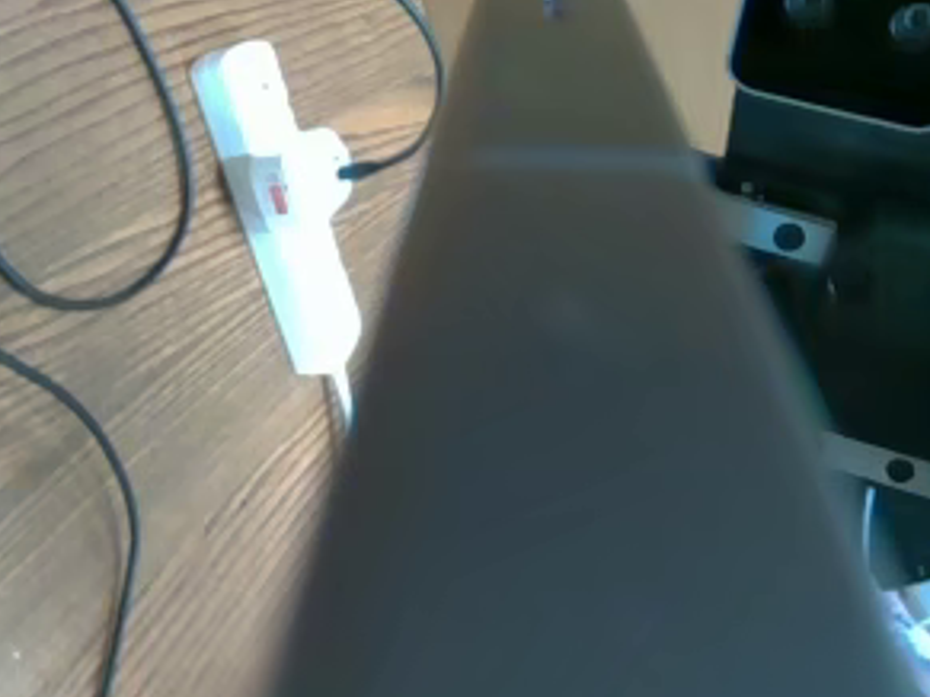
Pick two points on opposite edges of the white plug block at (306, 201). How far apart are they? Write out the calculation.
Actual size ≈ 6.7 cm
Edge pixels: (245, 224), (350, 186)
Size in pixels = √((350 - 245)² + (224 - 186)²) = 112 px
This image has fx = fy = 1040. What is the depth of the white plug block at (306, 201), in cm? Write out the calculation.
Distance from the camera = focal length × actual size / size in pixels = 1040 × 6.7 / 112 = 62.2 cm
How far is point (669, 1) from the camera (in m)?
0.845
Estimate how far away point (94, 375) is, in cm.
50.0
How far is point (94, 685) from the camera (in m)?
0.485
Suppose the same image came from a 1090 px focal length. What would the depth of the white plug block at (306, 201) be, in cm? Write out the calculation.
Distance from the camera = focal length × actual size / size in pixels = 1090 × 6.7 / 112 = 65.2 cm
